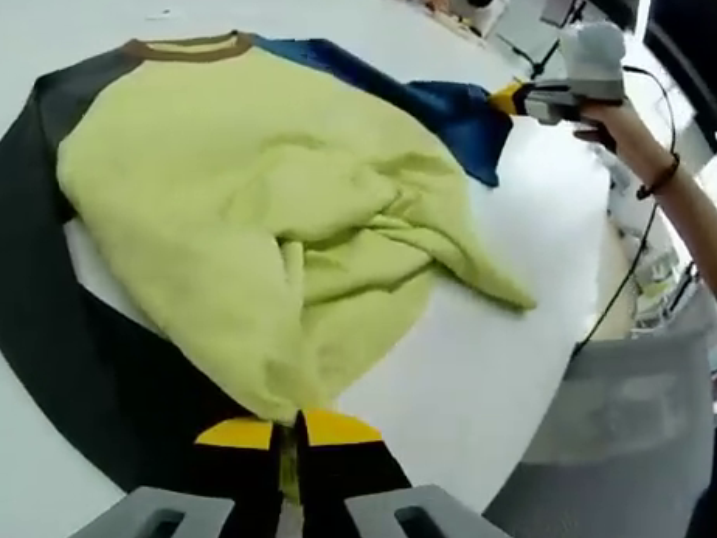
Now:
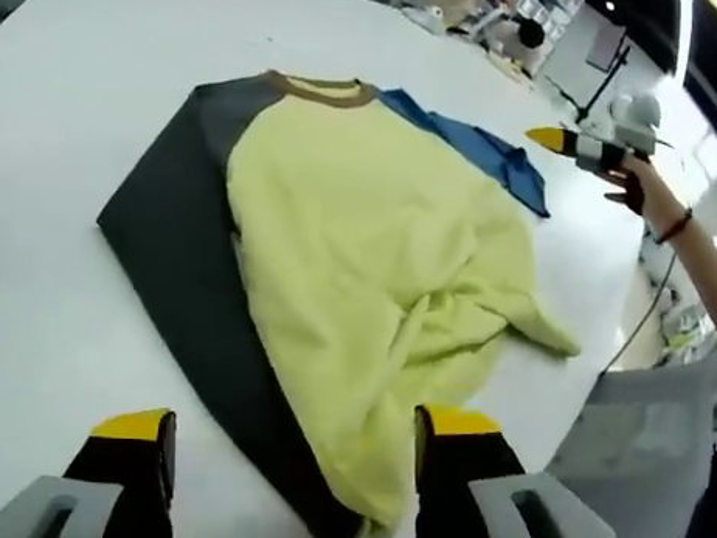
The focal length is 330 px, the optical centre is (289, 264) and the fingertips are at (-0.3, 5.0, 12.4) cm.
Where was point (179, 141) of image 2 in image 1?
[15, 140]
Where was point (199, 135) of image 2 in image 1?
[35, 127]
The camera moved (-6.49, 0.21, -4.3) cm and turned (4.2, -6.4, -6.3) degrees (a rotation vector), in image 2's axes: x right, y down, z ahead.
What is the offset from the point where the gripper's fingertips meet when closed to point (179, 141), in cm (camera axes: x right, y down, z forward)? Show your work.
Match in image 1: (15, 140)
Lens distortion: too large to triangulate
Estimated depth ≈ 22.9 cm
Right of the camera ≈ -8.4 cm
Down from the camera ≈ -9.4 cm
From the fingertips = (right, down, depth) − fingertips = (-8.4, -9.4, 22.9) − (-0.3, 5.0, 12.4) = (-8.1, -14.4, 10.5) cm
Between the fingers? no
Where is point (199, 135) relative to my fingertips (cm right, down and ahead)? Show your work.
Match in image 1: (35, 127)
Lens distortion: too large to triangulate
Estimated depth ≈ 23.8 cm
Right of the camera ≈ -7.1 cm
Down from the camera ≈ -10.1 cm
From the fingertips = (right, down, depth) − fingertips = (-7.1, -10.1, 23.8) − (-0.3, 5.0, 12.4) = (-6.8, -15.1, 11.4) cm
Between the fingers? no
